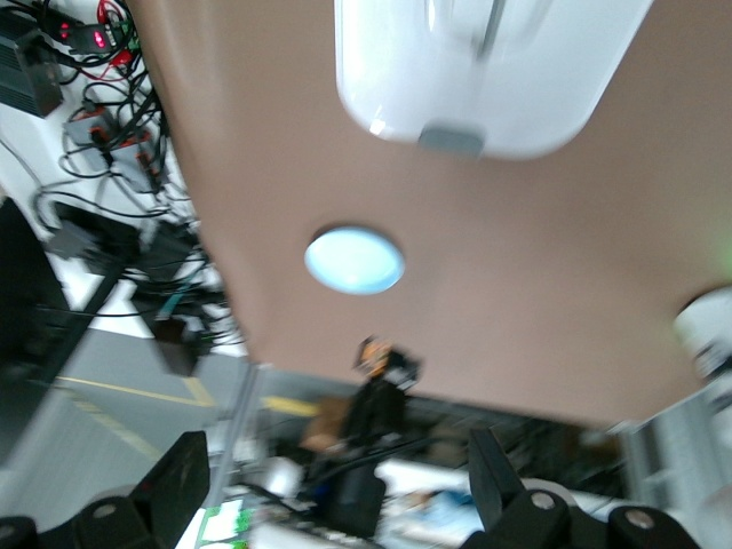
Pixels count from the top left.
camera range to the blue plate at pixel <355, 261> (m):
0.88
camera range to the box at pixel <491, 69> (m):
0.38
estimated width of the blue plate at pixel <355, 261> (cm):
20
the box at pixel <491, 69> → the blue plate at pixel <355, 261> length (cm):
54
